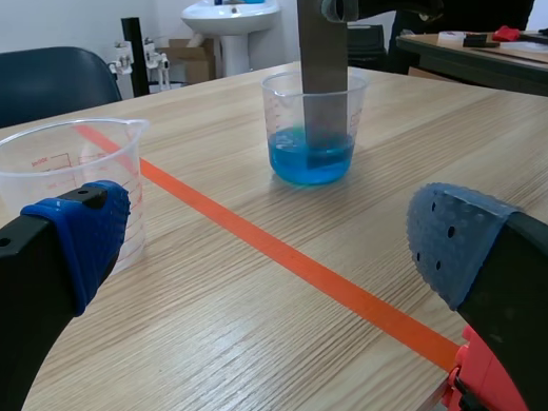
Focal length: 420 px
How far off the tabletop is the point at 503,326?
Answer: 10.3 cm
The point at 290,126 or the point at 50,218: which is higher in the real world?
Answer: the point at 50,218
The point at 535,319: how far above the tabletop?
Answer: 11.1 cm
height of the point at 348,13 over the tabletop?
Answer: 14.2 cm
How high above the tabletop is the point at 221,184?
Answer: 0.0 cm
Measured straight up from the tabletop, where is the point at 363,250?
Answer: 0.0 cm
